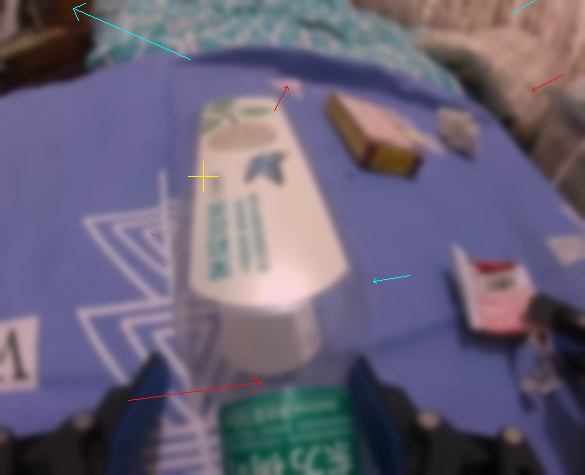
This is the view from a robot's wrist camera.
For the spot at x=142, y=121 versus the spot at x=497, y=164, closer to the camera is the spot at x=142, y=121.
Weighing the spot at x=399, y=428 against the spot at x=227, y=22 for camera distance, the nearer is the spot at x=399, y=428.
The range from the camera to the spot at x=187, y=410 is eleven centimetres.
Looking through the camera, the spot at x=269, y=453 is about seven centimetres away.
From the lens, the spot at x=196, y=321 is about nine centimetres away.
